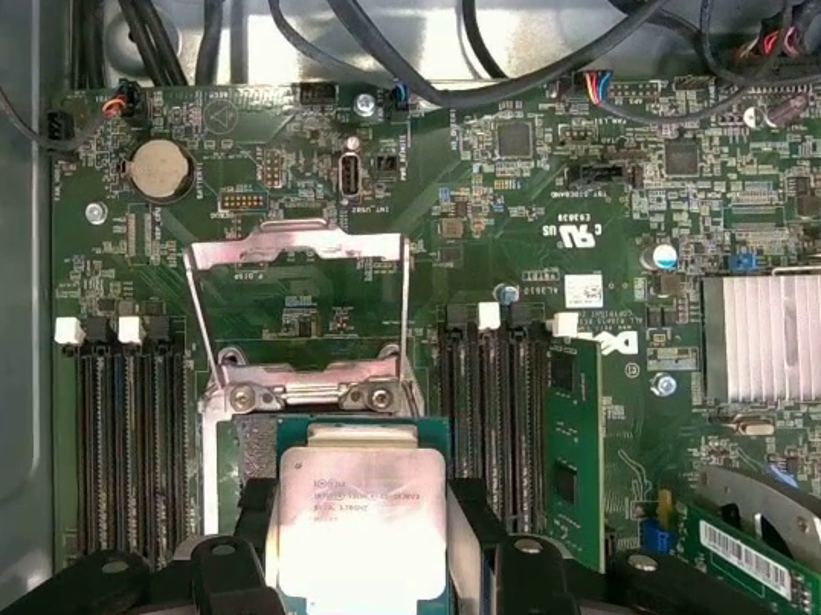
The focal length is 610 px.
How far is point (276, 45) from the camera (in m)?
0.227
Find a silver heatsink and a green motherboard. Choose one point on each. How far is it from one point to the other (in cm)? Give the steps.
Silver heatsink: at (762, 319), depth ~ 19.5 cm
Green motherboard: at (534, 205), depth ~ 20.9 cm
Gap in the image plane ~ 8.0 cm
Depth gap = 20.9 - 19.5 = 1.4 cm
Straight-line distance = sqrt(gap in the image plane**2 + depth gap**2) = sqrt(8.0**2 + 1.4**2) = 8.1 cm
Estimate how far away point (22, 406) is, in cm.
19.4
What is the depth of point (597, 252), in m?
0.208
